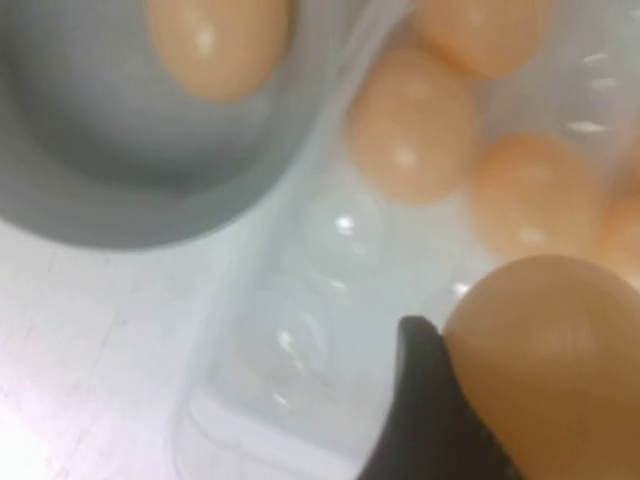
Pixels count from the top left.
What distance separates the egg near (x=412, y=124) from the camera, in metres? Roughly 0.211 m
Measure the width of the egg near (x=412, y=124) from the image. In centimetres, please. Roughly 4.9 cm
